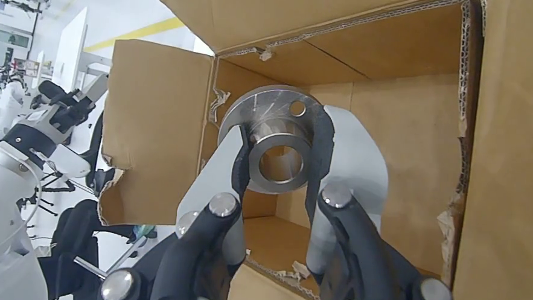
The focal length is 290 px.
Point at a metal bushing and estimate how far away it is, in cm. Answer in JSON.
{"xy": [276, 118], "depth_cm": 13.2}
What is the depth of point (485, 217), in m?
0.146
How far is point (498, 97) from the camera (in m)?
0.149
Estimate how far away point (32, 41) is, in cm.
549.6
